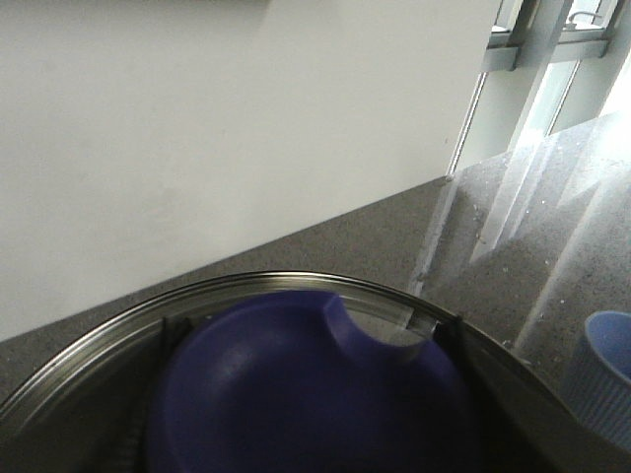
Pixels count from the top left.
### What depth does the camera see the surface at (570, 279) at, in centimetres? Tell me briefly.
Along the camera's viewing axis, the surface at (570, 279) is 59.1 cm out.

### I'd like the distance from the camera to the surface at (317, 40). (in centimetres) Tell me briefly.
From where the picture was taken, the surface at (317, 40) is about 44.7 cm away.

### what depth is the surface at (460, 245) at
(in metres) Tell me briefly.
Looking through the camera, the surface at (460, 245) is about 0.618 m away.

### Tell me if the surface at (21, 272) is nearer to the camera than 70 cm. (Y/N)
Y

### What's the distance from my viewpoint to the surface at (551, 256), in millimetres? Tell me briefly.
Along the camera's viewing axis, the surface at (551, 256) is 630 mm out.

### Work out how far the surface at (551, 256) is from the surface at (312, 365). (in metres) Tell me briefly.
Straight-line distance, the surface at (551, 256) to the surface at (312, 365): 0.610 m.

